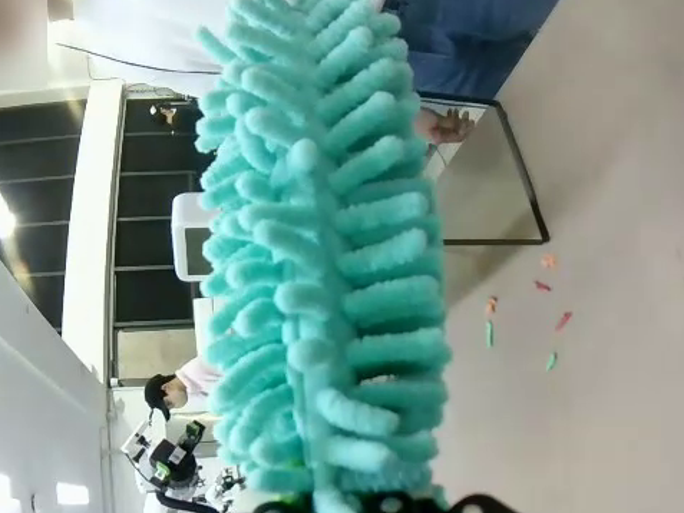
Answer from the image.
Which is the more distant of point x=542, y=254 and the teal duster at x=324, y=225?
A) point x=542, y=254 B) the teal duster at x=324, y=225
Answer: A) point x=542, y=254
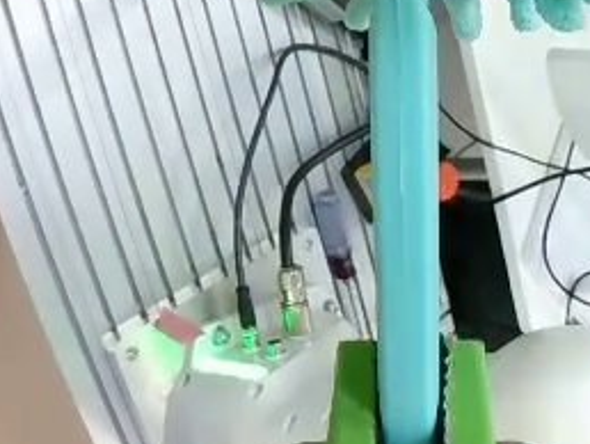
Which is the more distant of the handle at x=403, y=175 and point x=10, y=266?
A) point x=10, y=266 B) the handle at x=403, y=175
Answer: A) point x=10, y=266
